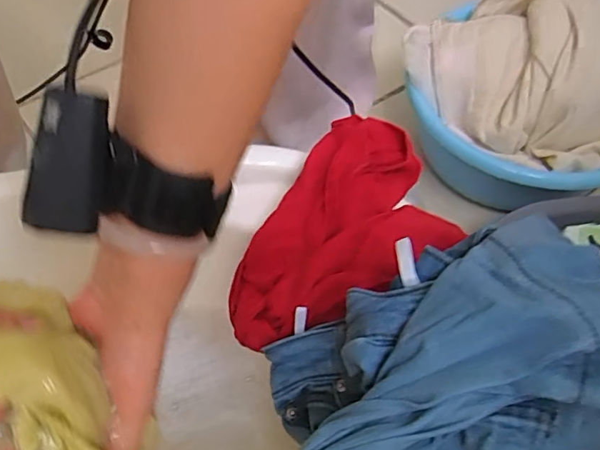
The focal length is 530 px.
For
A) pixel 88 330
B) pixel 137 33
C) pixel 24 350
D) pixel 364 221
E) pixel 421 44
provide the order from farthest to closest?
pixel 421 44 → pixel 364 221 → pixel 88 330 → pixel 137 33 → pixel 24 350

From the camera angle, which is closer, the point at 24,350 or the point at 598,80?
the point at 24,350

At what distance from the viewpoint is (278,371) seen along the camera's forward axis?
14.68 inches

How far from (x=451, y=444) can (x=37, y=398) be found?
0.668 ft

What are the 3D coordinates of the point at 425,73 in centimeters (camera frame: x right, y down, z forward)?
(14.6, -16.9, 66.7)

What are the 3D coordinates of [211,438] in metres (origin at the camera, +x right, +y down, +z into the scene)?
(-0.079, 0.193, 0.451)

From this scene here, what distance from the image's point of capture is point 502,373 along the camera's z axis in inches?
9.68

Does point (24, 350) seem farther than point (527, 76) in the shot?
No

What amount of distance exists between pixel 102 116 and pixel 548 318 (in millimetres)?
229

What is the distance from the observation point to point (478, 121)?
0.629 m

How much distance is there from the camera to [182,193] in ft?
0.906

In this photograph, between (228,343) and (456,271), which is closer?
(456,271)

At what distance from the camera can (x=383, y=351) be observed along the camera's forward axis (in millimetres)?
283

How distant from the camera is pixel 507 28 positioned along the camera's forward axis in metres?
0.645

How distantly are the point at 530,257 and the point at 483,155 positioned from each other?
1.230 feet

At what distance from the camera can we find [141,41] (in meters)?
0.271

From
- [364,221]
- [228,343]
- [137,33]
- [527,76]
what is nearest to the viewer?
[137,33]

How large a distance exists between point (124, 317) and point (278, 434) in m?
0.219

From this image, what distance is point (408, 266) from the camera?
1.007ft

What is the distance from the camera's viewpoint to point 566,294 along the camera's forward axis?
250 millimetres

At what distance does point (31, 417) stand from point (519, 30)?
0.616 meters

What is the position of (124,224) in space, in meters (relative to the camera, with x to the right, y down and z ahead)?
(-0.095, 0.002, 0.291)

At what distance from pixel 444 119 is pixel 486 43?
8.9cm
